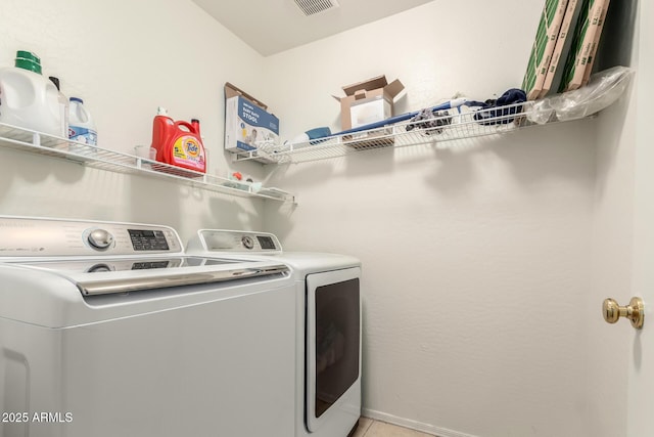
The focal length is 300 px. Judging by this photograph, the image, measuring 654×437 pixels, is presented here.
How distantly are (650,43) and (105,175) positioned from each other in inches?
75.6

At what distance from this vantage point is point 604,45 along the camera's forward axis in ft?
4.05

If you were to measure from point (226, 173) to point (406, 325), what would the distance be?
150 centimetres

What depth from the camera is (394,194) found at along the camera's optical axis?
6.13ft

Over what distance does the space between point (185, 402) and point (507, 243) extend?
157 cm

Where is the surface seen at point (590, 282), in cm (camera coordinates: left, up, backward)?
(-122, -30, -139)

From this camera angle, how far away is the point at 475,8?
5.61 ft

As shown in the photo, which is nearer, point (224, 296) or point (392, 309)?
point (224, 296)

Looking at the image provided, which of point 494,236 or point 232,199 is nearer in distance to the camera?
point 494,236

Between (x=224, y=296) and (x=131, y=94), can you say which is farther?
(x=131, y=94)

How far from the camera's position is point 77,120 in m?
1.20

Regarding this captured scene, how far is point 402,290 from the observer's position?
1.81m

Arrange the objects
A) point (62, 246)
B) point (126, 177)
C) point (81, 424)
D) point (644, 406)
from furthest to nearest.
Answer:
1. point (126, 177)
2. point (62, 246)
3. point (644, 406)
4. point (81, 424)

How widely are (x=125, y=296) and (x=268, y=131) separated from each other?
5.74ft

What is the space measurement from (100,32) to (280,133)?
3.94ft

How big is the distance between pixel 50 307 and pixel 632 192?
4.97 ft

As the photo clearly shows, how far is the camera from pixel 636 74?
0.94 meters

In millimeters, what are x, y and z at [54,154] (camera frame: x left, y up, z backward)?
(1066, 252, -1178)

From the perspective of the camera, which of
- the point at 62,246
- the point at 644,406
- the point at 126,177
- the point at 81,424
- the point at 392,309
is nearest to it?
the point at 81,424

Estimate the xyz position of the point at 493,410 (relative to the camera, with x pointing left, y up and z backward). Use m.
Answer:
(-0.87, -1.00, -1.57)

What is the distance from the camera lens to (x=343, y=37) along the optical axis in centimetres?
211

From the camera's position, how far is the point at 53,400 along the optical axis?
503 mm

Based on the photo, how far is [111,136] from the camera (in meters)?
1.40
